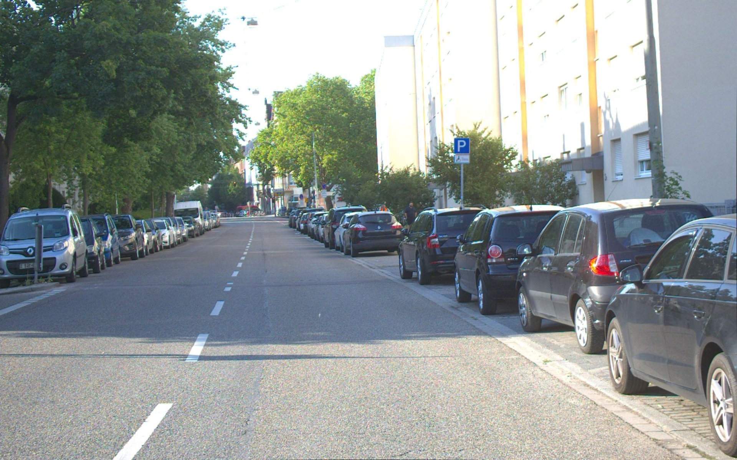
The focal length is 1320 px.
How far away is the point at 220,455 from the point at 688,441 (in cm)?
314

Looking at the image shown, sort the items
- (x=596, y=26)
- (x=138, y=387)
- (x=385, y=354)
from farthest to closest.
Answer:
(x=596, y=26) → (x=385, y=354) → (x=138, y=387)

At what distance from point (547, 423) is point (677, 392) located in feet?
3.56

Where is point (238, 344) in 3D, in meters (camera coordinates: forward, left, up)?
(15.93, 1.55, -1.43)

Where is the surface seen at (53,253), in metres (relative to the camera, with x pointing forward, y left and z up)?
(28.61, 6.81, -0.62)

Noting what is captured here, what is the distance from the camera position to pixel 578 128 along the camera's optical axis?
53.5 m

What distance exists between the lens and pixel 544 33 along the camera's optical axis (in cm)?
6206

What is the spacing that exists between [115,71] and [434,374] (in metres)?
32.8

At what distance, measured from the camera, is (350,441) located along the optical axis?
908cm

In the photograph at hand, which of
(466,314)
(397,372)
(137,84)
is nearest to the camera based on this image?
(397,372)

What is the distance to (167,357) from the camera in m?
14.4

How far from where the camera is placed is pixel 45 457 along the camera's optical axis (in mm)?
8498

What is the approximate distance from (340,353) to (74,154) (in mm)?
47307

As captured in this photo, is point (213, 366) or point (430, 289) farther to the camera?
point (430, 289)

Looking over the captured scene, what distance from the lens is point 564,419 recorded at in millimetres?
9822

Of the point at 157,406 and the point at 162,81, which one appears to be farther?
the point at 162,81

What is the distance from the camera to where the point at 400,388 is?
464 inches

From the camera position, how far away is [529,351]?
14.5 metres

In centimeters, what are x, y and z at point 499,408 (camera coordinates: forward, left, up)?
(1063, -108, -147)

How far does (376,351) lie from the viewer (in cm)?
1482

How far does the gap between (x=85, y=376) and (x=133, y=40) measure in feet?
101

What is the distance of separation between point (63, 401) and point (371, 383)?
278 cm

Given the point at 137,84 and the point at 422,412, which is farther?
the point at 137,84
